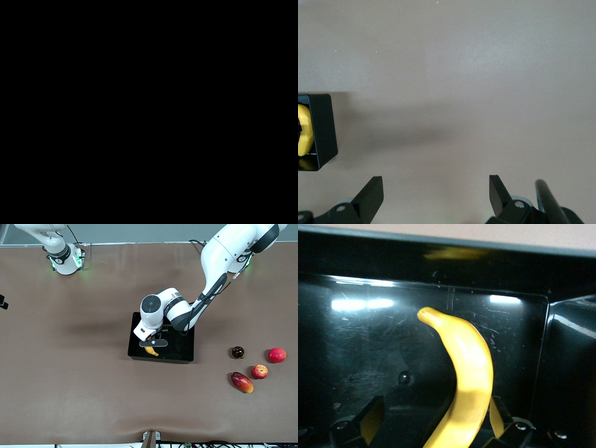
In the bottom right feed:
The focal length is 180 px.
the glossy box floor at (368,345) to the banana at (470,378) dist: 12.2 centimeters
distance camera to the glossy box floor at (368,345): 20.6 centimeters
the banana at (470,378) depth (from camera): 16.8 centimeters
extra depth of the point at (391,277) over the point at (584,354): 3.9 centimeters
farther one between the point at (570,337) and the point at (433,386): the point at (433,386)
